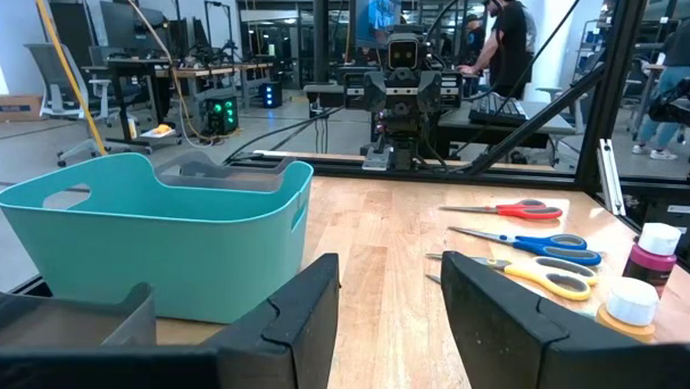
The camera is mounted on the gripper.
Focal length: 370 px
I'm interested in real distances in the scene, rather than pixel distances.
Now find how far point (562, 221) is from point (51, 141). Somewhere around 508.1 cm.
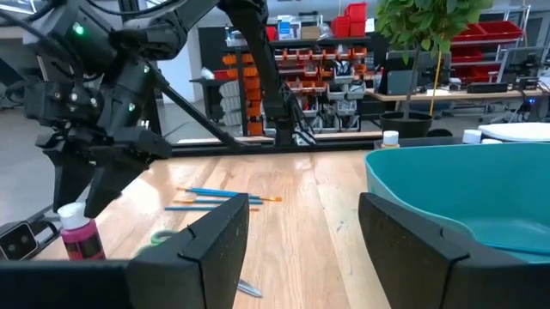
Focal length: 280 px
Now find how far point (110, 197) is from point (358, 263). Somewhere around 29.8 cm.
